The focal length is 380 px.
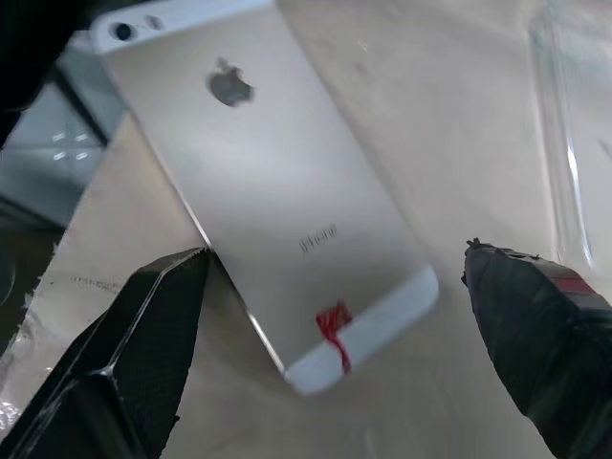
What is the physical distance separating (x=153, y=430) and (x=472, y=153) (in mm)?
132

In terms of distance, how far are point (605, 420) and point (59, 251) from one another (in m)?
0.118

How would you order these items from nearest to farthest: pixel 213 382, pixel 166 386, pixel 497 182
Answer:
pixel 166 386 < pixel 213 382 < pixel 497 182

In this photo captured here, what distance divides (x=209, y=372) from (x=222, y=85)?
8.0 centimetres

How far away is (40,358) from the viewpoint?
0.088 meters

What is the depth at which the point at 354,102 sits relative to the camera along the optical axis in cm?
12.6

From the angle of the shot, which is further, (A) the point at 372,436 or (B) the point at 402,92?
(B) the point at 402,92

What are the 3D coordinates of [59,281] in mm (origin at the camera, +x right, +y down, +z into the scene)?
(-61, 13, 95)

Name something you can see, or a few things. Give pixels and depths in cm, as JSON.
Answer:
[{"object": "case", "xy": [559, 153], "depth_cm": 15.2}]

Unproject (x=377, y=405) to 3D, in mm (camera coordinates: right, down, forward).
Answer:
(21, 48, 102)

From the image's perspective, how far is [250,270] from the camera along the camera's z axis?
0.100 m

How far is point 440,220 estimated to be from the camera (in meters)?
0.124

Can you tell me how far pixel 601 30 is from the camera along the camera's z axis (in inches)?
6.99

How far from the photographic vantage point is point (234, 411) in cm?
9.3

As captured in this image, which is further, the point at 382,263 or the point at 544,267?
the point at 382,263

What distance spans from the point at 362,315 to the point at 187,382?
0.049 metres

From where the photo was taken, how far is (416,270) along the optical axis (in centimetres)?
11.4

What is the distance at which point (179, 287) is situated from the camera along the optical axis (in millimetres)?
79
